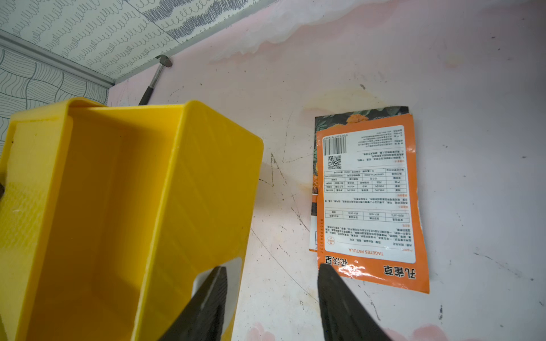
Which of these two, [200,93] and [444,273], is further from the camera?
[200,93]

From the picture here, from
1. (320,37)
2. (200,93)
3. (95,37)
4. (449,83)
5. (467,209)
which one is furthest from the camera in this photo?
(95,37)

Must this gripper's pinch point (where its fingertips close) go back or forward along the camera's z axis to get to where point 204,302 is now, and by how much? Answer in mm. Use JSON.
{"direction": "back", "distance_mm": 26}

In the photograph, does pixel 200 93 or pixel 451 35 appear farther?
pixel 200 93

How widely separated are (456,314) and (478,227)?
8.1 centimetres

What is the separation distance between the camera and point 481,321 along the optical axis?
0.175 metres

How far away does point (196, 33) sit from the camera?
18.76 inches

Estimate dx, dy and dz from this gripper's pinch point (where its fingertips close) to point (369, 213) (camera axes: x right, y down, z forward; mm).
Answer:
(116, 1, 131)

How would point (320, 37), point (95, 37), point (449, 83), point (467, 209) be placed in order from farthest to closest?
1. point (95, 37)
2. point (320, 37)
3. point (449, 83)
4. point (467, 209)

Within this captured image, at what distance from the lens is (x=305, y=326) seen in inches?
9.79

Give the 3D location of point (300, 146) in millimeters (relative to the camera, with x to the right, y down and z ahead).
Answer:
(45, -29, 288)

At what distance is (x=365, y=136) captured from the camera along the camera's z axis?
241 millimetres

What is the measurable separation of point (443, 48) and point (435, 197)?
0.519 ft

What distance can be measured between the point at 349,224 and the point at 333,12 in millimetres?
290

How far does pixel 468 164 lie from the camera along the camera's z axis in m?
0.194

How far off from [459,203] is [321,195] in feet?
0.454

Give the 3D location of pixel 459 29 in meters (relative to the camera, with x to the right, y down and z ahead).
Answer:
(0.211, -0.143, 0.211)

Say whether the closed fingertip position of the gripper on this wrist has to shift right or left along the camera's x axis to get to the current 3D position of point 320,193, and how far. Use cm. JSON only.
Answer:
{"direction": "right", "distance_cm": 6.6}

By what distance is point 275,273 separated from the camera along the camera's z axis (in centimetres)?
27.9

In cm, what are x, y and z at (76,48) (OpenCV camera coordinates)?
(-55.9, -31.7, 54.6)

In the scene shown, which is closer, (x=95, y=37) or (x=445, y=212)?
(x=445, y=212)

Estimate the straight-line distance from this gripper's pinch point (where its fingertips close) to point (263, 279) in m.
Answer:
0.220

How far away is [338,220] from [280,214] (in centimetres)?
8.6

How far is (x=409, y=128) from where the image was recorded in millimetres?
215

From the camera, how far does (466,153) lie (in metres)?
0.195

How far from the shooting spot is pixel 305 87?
0.975 feet

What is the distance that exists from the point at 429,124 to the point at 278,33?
0.885 feet
